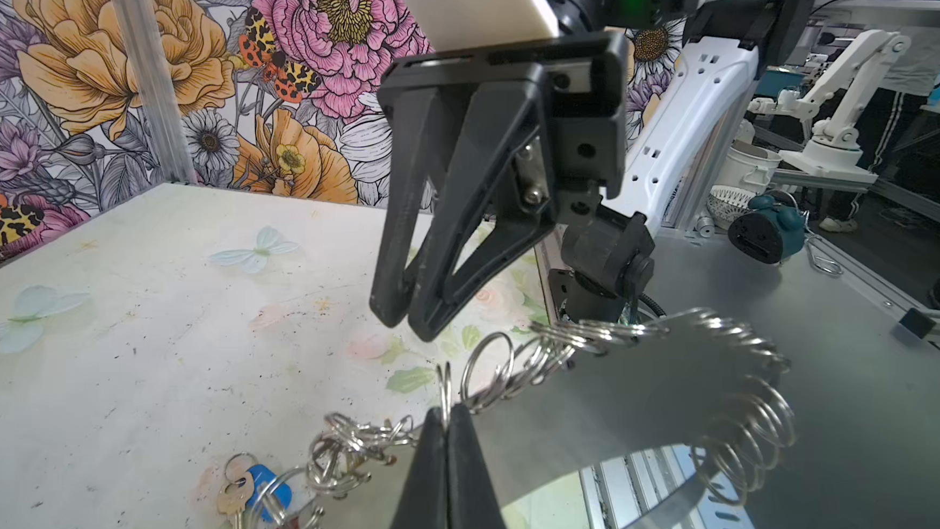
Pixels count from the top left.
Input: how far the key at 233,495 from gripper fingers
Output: 28.1 cm
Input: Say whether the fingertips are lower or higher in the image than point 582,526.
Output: higher
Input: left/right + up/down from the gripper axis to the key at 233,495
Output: left by 16.0 cm, down by 20.8 cm
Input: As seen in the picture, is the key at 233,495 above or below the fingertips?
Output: below
